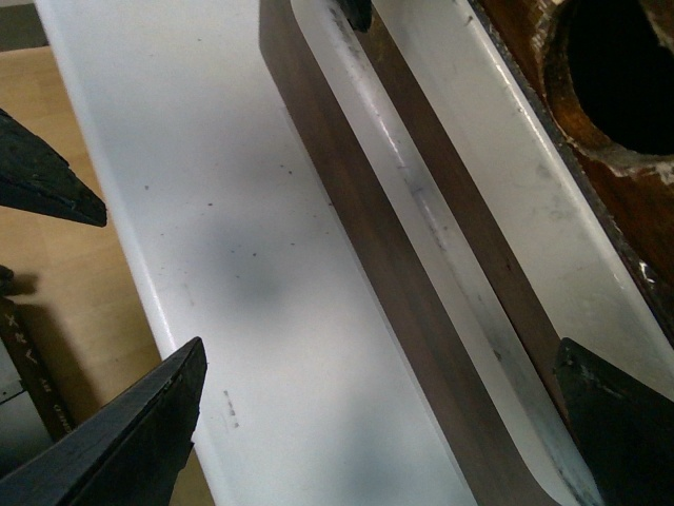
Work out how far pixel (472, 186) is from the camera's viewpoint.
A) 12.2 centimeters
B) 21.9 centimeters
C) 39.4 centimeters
A)
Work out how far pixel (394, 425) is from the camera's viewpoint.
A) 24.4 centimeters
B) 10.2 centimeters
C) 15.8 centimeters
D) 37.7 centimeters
A)
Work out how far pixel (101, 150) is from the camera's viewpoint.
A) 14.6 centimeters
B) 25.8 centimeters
B)
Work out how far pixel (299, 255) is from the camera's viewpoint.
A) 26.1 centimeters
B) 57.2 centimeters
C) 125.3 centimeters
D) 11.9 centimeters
A)
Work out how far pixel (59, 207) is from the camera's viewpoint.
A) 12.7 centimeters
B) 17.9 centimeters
A)
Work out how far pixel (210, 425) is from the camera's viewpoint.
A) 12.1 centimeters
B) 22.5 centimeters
B)
